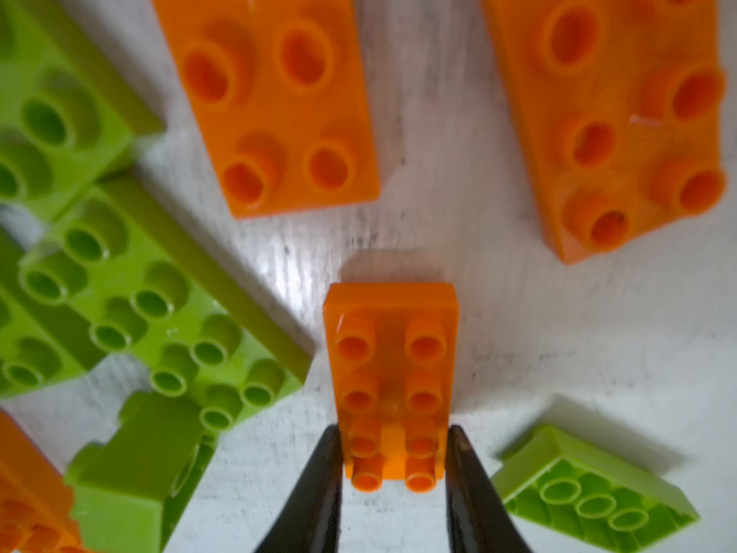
Would you say pixel x=591, y=330 sits under 5 cm away from the camera?
a. Yes b. No
b. No
Estimate the camera's range to pixel x=640, y=433.
a. 11.0 cm b. 15.5 cm
a. 11.0 cm
I need to know: is pixel x=356, y=457 over 4 cm from the camera?
a. No b. Yes
b. Yes
Please compute the straight-line distance between pixel x=724, y=332 and pixel x=610, y=441.
a. 5.3 cm b. 7.6 cm
a. 5.3 cm
Now determine: pixel x=610, y=441 or pixel x=387, y=219, which is farther from the camera?
a. pixel x=387, y=219 b. pixel x=610, y=441
b. pixel x=610, y=441
how far away is pixel x=438, y=211 from the camera in this shot
a. 13.9 cm b. 2.5 cm c. 7.8 cm d. 4.4 cm
c. 7.8 cm
how far is it pixel x=356, y=457 to pixel x=387, y=219
a. 3.3 cm b. 6.9 cm
b. 6.9 cm
